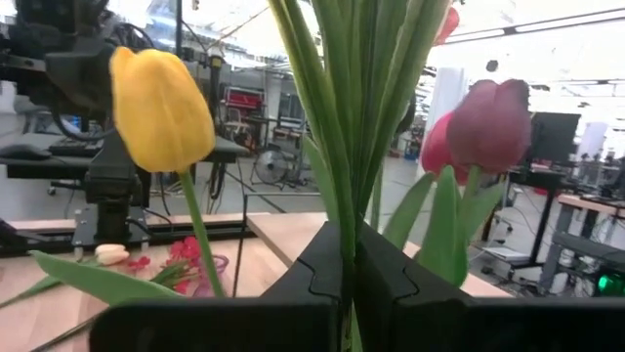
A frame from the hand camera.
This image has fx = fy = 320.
<question>Were the yellow tulip at x=161, y=115 dragged directly away from the gripper, would it drift right or left in this view?</question>
<answer>left</answer>
<question>Trimming a strip off just one side edge, which side, right or left, would you crop to cut out the yellow tulip at x=161, y=115 but keep the dark tulip at x=489, y=128?</question>
<answer>left</answer>
